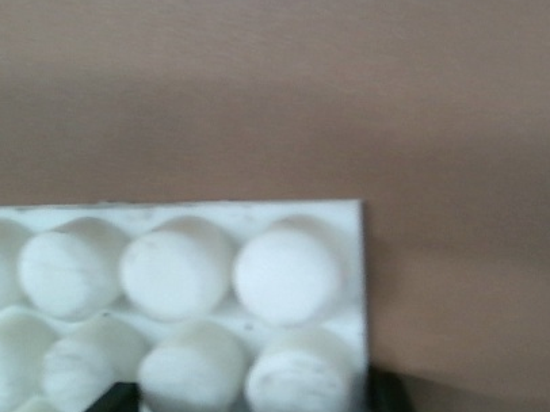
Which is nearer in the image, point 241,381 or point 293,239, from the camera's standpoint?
point 293,239

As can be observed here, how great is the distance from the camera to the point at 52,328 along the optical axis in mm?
167

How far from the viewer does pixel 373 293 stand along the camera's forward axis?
144mm

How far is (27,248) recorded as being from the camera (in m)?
0.145

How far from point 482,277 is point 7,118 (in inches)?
5.71

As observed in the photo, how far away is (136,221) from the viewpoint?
6.00 inches

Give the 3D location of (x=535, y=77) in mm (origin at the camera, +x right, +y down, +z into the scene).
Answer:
(62, -30, 121)

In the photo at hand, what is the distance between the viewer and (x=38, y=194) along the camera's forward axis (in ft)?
0.541

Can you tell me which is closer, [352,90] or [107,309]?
[352,90]

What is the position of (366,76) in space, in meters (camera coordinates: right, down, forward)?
(0.023, -0.032, 0.131)

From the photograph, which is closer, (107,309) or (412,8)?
(412,8)

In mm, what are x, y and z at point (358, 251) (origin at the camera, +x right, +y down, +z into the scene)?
(22, 12, 137)

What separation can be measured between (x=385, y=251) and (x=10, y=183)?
11.7 centimetres

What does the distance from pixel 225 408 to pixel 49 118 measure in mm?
98

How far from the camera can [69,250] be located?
142 millimetres

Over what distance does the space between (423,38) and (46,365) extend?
0.136 metres

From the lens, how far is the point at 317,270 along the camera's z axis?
0.123 meters

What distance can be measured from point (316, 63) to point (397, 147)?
0.030 m

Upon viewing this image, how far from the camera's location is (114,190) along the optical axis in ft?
0.517

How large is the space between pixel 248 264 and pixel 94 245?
46 millimetres

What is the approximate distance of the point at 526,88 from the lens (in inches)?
4.79
